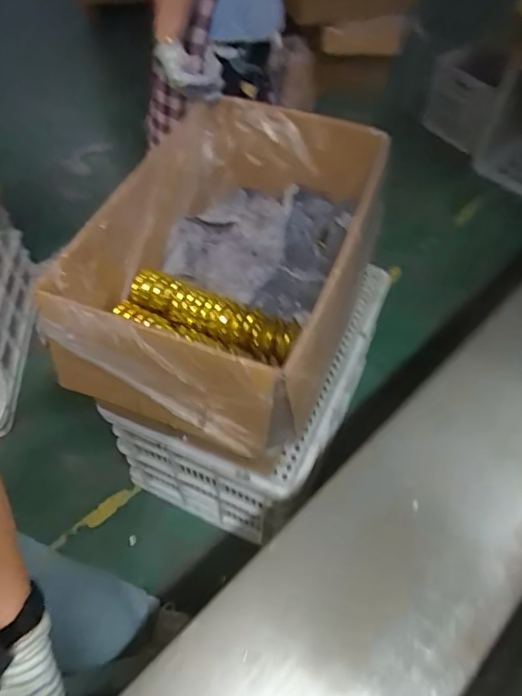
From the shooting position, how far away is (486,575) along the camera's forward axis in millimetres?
576

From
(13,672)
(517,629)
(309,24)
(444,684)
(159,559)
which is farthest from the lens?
(309,24)

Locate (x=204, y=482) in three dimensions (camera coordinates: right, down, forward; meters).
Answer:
(-0.129, 0.307, 1.104)

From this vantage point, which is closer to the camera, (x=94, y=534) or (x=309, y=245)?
(x=309, y=245)

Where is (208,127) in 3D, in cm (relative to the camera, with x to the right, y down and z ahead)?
(-11.7, -49.0, 107.4)

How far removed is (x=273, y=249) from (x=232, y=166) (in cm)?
21.1

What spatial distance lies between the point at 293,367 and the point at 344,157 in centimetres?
58.1

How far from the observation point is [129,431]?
3.404 ft

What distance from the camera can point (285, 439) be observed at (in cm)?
76.0

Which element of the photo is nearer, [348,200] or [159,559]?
[348,200]

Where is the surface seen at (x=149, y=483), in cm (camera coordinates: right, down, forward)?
(-29.6, 35.9, 127.9)

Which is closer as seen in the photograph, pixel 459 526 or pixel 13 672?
pixel 13 672

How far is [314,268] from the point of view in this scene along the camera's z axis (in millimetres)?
1093

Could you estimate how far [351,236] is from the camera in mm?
812

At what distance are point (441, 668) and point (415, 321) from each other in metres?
1.392

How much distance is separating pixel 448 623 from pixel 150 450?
2.354ft

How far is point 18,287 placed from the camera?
5.250 feet

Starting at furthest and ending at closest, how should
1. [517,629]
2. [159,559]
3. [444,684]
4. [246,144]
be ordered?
[159,559]
[246,144]
[517,629]
[444,684]

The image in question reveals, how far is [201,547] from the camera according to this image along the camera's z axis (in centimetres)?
123.2

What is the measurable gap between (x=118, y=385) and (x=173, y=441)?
258mm

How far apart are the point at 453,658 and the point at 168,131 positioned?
128.4 centimetres

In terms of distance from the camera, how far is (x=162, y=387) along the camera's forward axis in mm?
724

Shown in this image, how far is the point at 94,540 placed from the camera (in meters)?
1.245
